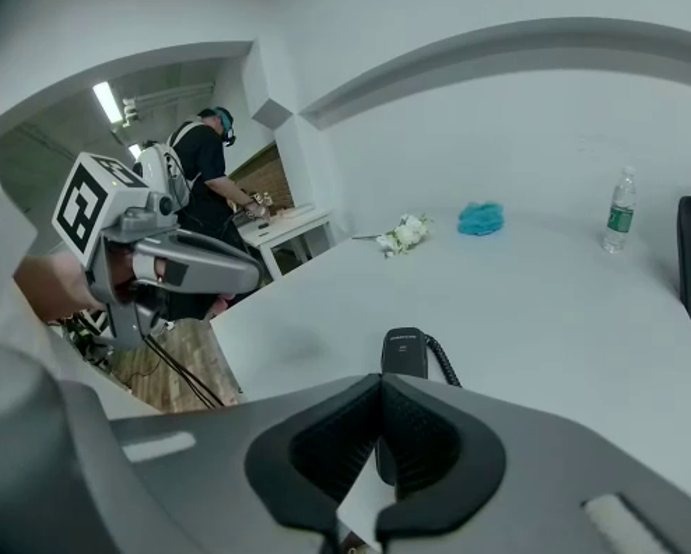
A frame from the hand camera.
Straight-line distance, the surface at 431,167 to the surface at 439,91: 36.7 cm.
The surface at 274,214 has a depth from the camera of 181.3 cm.
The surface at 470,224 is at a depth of 58.5 cm.
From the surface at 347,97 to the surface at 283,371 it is 147.0 cm.
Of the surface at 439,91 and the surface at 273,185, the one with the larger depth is the surface at 273,185.
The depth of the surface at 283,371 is 33.9 cm.
